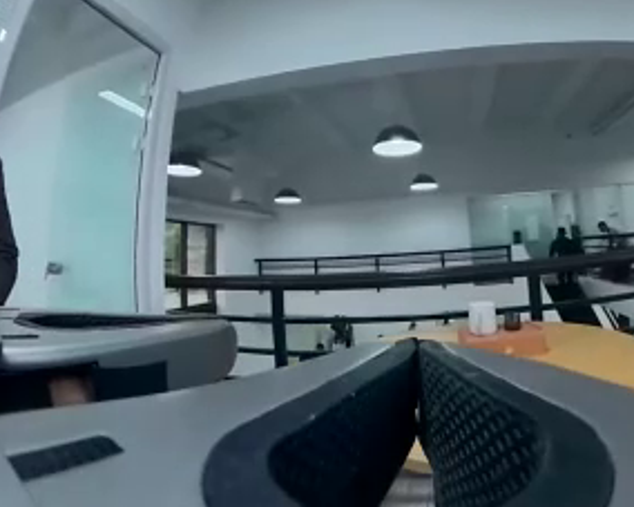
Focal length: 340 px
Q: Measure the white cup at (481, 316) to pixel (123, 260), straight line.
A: 1.87 metres
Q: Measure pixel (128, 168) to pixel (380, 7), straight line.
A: 1.74 metres
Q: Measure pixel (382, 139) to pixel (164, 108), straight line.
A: 1.99 metres
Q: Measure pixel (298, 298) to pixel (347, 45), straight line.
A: 6.68 metres
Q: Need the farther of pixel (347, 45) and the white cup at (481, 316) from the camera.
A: Pixel (347, 45)
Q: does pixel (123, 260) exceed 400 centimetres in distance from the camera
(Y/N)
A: N
